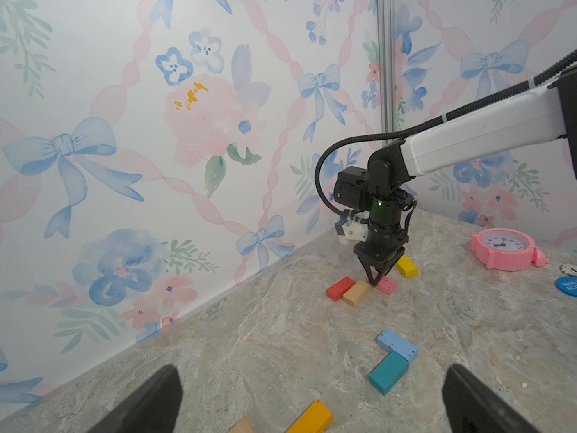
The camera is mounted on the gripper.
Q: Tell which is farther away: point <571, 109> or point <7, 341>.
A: point <7, 341>
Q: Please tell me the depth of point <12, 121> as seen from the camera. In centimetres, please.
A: 45.6 cm
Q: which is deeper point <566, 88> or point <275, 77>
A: point <275, 77>
